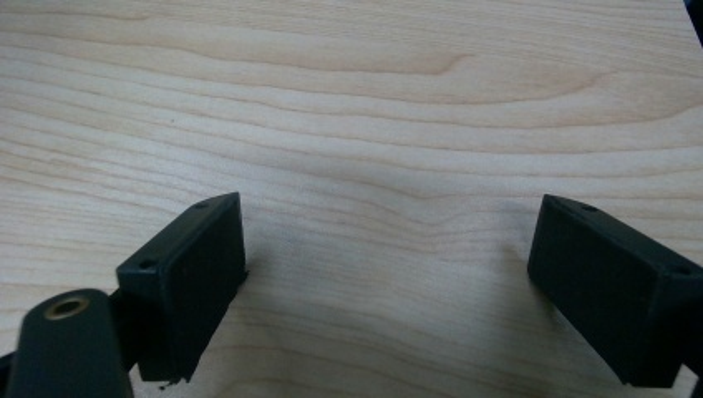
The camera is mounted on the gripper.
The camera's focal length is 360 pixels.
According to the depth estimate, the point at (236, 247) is 3.4 inches from the camera.
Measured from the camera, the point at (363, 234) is 4.2 inches away.
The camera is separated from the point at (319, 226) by 4.2 inches.
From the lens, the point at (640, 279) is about 2.4 inches away.
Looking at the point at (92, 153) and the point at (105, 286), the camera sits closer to the point at (105, 286).
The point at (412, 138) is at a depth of 4.8 inches.
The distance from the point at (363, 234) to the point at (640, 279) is 2.5 inches.
